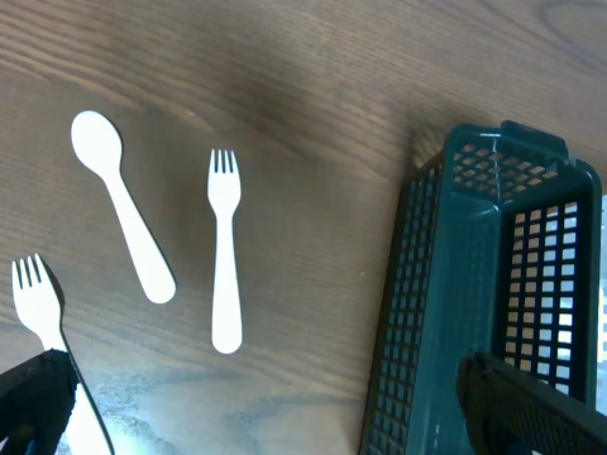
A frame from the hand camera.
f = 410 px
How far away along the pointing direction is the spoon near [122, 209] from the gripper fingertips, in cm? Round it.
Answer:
22 cm more.
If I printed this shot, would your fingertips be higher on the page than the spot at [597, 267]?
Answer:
No.
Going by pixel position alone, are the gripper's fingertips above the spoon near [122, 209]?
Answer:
No.
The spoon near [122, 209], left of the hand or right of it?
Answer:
Looks like left.
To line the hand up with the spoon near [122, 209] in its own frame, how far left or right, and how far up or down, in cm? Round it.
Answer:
It's 11 cm left and 5 cm down in the gripper's frame.
